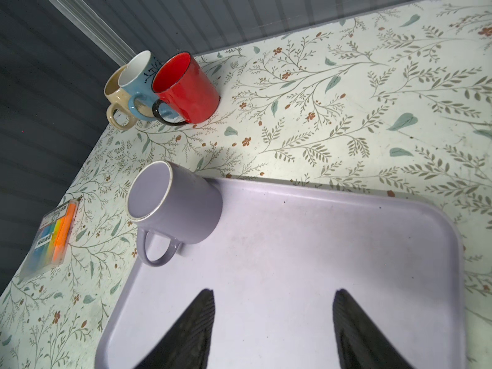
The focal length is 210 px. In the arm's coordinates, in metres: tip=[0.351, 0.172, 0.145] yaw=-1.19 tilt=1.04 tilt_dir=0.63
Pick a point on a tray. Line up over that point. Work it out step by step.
Tray: at (296, 243)
Going straight down, the gripper lands at: (325, 304)
Gap right in the picture ≈ -0.025 m
Gap up in the picture ≈ 0.058 m
Picture right, in the arm's axes = (cos(yaw), sin(yaw)) = (cos(-1.19), sin(-1.19)) = (0.372, -0.928)
Picture up, in the arm's axes = (-sin(yaw), cos(yaw)) = (0.928, 0.372)
Move = gap right · picture right + gap up · picture up = -0.025 · (0.372, -0.928) + 0.058 · (0.928, 0.372) = (0.045, 0.045) m
Goal = tip + move = (0.351, 0.172) + (0.045, 0.045) = (0.396, 0.217) m
Distance to move = √(0.045² + 0.045²) = 0.064 m
Lined up before moving (within 0.02 m)? 0.064 ≥ 0.02, so no
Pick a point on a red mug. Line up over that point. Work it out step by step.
Red mug: at (182, 85)
Going straight down, the gripper lands at: (325, 304)
Gap right in the picture ≈ -0.180 m
Gap up in the picture ≈ 0.296 m
Picture right, in the arm's axes = (cos(yaw), sin(yaw)) = (cos(-1.19), sin(-1.19)) = (0.372, -0.928)
Picture up, in the arm's axes = (-sin(yaw), cos(yaw)) = (0.928, 0.372)
Move = gap right · picture right + gap up · picture up = -0.180 · (0.372, -0.928) + 0.296 · (0.928, 0.372) = (0.208, 0.277) m
Goal = tip + move = (0.351, 0.172) + (0.208, 0.277) = (0.559, 0.449) m
Distance to move = √(0.208² + 0.277²) = 0.346 m
Lined up before moving (within 0.02 m)? 0.346 ≥ 0.02, so no
